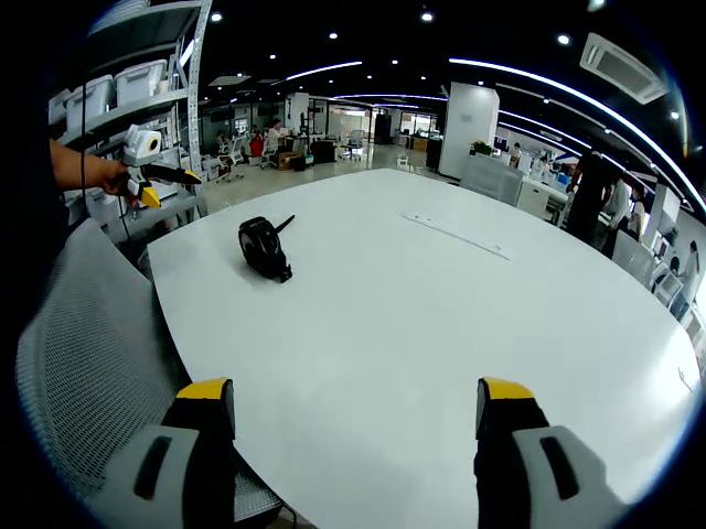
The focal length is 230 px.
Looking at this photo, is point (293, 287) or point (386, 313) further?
point (293, 287)

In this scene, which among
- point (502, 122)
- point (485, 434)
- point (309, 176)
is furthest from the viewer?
point (502, 122)

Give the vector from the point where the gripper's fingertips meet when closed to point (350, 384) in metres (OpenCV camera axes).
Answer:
(-0.010, 0.055, 0.099)

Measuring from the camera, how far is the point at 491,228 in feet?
1.984

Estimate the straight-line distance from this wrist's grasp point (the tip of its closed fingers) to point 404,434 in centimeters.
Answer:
11.4

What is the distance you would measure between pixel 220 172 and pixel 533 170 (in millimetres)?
5870

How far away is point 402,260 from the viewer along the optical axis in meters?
0.423

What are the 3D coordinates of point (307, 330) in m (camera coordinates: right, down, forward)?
(-0.061, 0.072, 0.281)

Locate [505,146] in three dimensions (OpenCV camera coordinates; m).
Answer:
(3.629, -3.064, 4.198)

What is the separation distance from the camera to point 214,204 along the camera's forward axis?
2656mm

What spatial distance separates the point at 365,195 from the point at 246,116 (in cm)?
602.6

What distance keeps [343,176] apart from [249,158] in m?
4.298

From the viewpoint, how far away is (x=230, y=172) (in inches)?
144.65

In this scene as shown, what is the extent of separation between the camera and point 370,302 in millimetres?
330

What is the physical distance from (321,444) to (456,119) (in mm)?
5240

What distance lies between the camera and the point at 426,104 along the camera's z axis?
4.279 m

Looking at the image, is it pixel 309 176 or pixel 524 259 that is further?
pixel 309 176

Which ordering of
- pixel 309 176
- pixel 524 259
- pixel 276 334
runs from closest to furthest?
pixel 276 334, pixel 524 259, pixel 309 176

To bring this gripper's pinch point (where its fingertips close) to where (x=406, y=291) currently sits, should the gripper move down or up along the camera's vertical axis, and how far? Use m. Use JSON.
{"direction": "up", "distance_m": 0.032}

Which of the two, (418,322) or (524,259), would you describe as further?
(524,259)

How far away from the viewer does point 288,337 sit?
0.269m

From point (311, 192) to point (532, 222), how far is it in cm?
87.1

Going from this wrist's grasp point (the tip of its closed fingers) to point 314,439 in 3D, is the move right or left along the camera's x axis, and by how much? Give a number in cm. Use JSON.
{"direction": "left", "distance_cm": 4.2}

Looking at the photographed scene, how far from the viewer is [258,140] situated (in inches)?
154.31

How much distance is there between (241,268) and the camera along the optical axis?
0.380m

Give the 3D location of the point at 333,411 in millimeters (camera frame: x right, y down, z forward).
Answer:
(-22, 135, 197)

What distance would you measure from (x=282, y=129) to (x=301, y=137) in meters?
0.534
